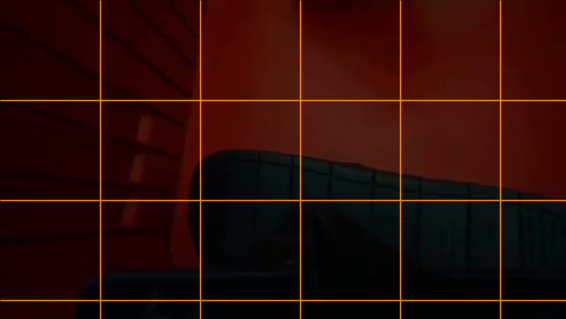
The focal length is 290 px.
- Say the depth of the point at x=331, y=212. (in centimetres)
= 9.0
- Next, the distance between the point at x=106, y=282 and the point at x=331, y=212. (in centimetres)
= 6.6
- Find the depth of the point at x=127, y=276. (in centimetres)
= 3.5
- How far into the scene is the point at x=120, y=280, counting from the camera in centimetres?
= 3.5
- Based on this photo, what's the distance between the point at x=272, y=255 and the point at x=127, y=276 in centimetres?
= 3.3
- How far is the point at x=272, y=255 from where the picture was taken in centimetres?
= 6.2
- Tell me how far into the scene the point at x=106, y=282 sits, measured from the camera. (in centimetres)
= 3.5
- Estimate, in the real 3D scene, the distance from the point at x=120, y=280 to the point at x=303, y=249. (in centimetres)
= 3.9
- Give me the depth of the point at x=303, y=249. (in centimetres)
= 6.5
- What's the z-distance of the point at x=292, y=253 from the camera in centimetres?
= 6.3
